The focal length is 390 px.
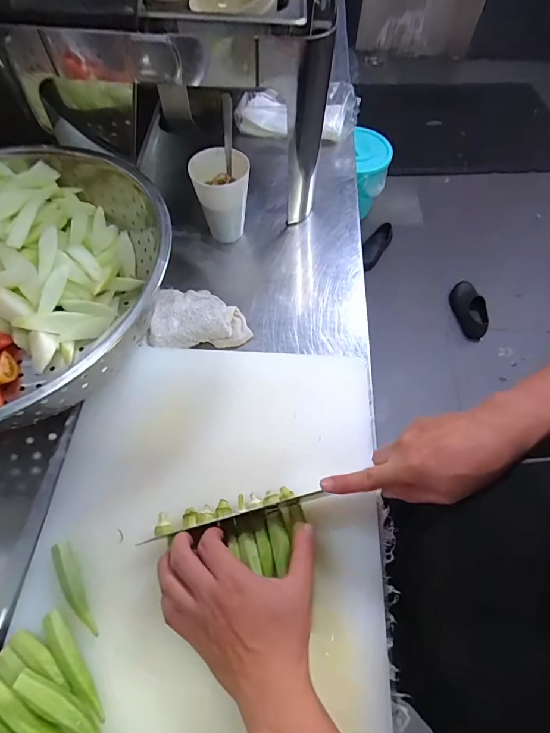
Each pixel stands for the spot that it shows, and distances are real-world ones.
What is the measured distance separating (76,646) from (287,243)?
0.577 metres

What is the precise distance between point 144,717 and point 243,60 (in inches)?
27.59

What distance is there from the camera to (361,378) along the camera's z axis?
497mm

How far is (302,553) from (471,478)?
0.538ft

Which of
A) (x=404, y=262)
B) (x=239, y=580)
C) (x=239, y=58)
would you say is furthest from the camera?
(x=404, y=262)

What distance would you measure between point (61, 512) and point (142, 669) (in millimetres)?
175

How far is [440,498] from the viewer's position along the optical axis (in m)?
0.350

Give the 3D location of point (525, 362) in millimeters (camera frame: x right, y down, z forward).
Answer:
(1009, -16, 1565)

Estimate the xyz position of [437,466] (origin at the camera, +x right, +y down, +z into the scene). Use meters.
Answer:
(0.142, 0.088, 0.340)

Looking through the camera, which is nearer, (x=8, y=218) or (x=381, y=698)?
(x=381, y=698)

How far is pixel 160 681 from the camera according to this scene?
344mm

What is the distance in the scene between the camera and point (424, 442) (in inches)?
13.81

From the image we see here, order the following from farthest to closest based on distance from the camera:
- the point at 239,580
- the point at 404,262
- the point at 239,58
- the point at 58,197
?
the point at 404,262, the point at 58,197, the point at 239,58, the point at 239,580

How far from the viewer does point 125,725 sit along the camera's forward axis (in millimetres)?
321

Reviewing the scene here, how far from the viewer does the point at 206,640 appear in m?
0.312

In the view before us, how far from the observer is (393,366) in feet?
5.445

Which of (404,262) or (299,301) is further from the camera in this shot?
(404,262)

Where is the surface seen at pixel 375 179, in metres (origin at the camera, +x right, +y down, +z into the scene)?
(0.454, -0.841, 1.753)

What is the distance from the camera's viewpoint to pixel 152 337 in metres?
0.525

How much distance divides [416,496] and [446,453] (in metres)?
0.052

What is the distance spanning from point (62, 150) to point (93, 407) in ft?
1.178

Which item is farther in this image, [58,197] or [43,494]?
[58,197]

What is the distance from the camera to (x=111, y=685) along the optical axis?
33.5 cm
